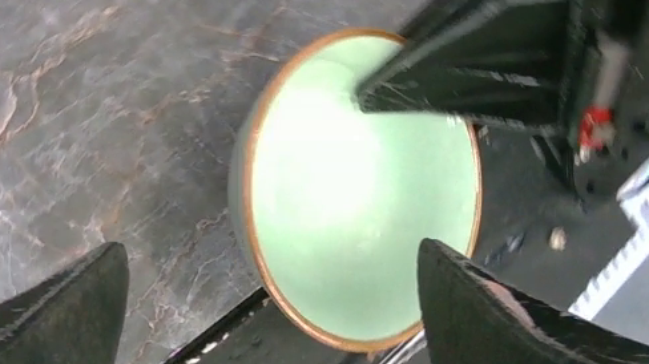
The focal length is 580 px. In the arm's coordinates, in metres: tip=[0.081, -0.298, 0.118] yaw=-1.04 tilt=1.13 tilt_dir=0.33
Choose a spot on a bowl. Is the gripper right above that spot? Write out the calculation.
Bowl: pixel (357, 190)
Going straight down, the gripper lands at: (172, 276)
Gap right in the image ≈ 0.074 m
Gap up in the image ≈ 0.038 m
Image right, in the arm's axes = (cos(yaw), sin(yaw)) = (cos(-1.04), sin(-1.04)) = (0.506, -0.862)
Image up, in the arm's axes = (-sin(yaw), cos(yaw)) = (0.862, 0.506)
Move = gap right × image right + gap up × image up = 0.074 × (0.506, -0.862) + 0.038 × (0.862, 0.506) = (0.070, -0.045) m
New position = tip + move = (0.081, -0.298) + (0.070, -0.045) = (0.151, -0.343) m
Distance to move = √(0.070² + (-0.045)²) = 0.083 m
Lined up (within 0.02 m)? 0.083 ≥ 0.02, so no
